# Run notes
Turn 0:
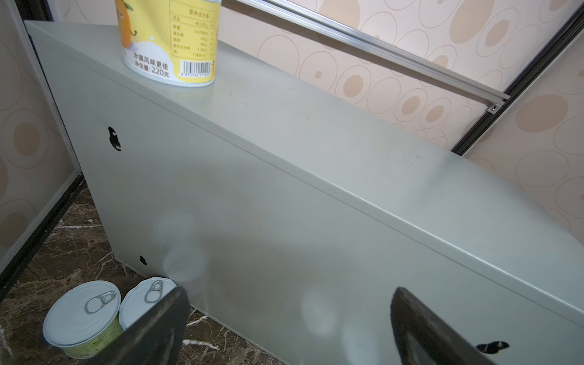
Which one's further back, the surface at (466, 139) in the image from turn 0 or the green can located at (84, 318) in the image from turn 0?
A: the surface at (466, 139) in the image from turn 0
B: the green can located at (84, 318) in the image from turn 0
A: the surface at (466, 139) in the image from turn 0
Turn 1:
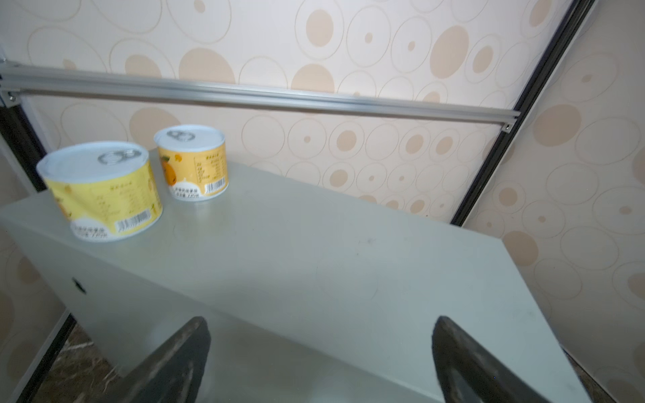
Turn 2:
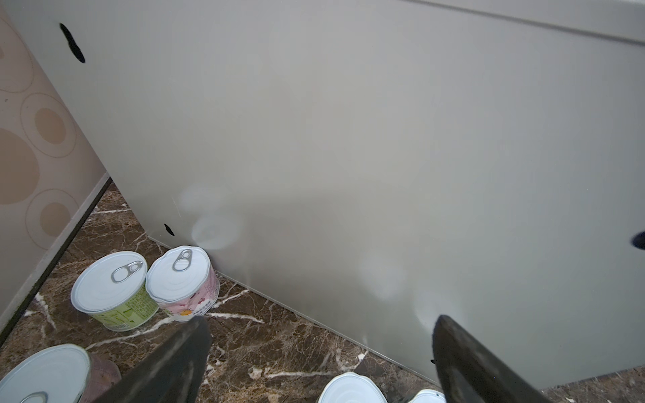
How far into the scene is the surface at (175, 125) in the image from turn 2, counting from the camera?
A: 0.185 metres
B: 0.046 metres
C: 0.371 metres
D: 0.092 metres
A: 0.185 metres
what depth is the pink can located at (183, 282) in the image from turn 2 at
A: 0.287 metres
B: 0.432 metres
A: 0.287 metres
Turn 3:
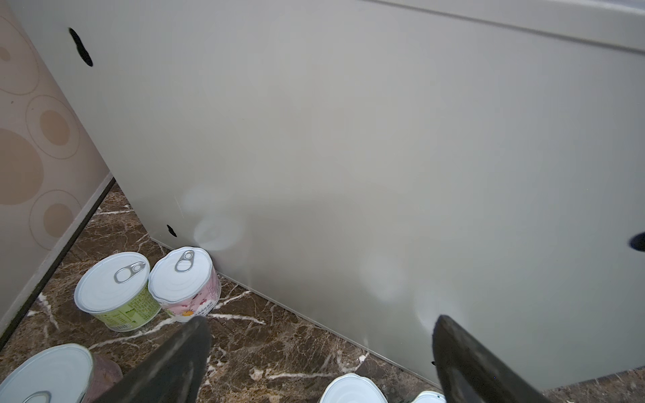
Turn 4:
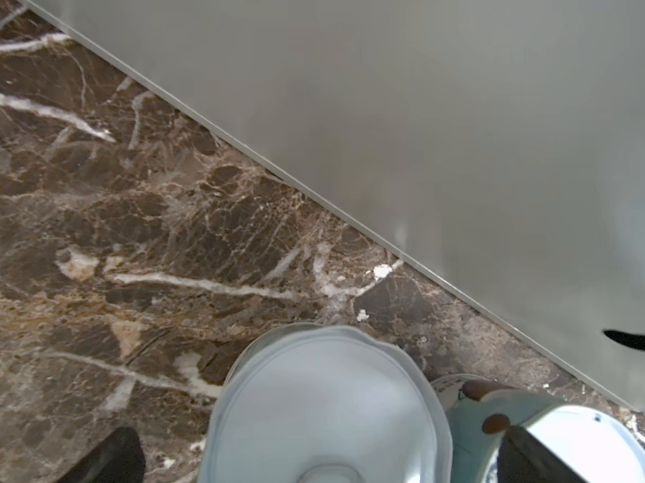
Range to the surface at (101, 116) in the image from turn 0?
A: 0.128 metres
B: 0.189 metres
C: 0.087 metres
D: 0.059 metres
B: 0.189 metres
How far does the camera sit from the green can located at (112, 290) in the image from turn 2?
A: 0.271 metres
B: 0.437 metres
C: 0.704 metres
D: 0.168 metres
A: 0.271 metres
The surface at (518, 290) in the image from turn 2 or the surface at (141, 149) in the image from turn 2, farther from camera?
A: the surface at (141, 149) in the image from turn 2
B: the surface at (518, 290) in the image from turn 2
A: the surface at (141, 149) in the image from turn 2
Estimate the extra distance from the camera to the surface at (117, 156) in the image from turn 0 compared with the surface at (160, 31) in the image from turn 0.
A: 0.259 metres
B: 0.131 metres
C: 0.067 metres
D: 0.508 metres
C: 0.067 metres
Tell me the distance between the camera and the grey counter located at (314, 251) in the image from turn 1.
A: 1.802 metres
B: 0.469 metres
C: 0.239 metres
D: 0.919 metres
C: 0.239 metres
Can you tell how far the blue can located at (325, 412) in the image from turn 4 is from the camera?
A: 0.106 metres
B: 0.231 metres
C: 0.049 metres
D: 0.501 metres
A: 0.106 metres
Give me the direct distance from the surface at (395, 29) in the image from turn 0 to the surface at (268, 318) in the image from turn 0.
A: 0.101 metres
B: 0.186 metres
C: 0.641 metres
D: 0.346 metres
C: 0.641 metres
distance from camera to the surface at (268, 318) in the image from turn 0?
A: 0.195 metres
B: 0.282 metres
B: 0.282 metres
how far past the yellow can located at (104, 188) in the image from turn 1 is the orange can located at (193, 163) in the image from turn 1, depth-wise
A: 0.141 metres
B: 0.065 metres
B: 0.065 metres
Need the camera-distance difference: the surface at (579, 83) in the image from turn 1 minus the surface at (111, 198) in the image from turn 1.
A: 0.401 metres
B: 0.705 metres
A: 0.401 metres
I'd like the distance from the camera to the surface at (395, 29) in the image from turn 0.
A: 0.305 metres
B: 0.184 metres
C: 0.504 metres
C: 0.504 metres
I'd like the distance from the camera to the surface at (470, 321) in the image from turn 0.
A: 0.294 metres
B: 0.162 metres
B: 0.162 metres
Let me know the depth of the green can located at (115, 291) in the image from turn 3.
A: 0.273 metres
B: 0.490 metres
A: 0.273 metres
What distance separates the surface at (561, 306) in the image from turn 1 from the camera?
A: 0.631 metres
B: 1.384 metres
A: 0.631 metres
